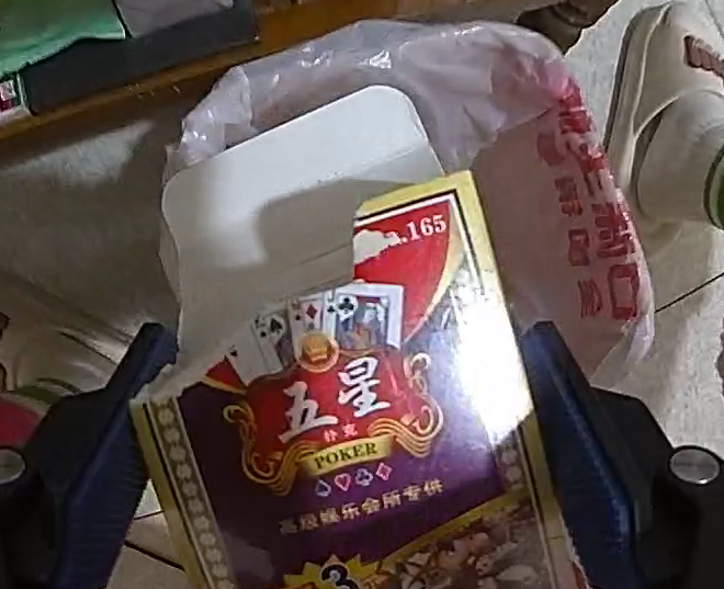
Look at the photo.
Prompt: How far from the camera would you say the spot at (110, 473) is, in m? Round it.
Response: 0.09 m

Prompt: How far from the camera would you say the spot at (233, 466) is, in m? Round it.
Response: 0.10 m

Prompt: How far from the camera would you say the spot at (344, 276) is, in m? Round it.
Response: 0.10 m

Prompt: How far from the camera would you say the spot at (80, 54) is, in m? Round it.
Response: 0.35 m

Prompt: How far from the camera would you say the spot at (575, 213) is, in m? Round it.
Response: 0.39 m

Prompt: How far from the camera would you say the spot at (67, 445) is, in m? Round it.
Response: 0.09 m

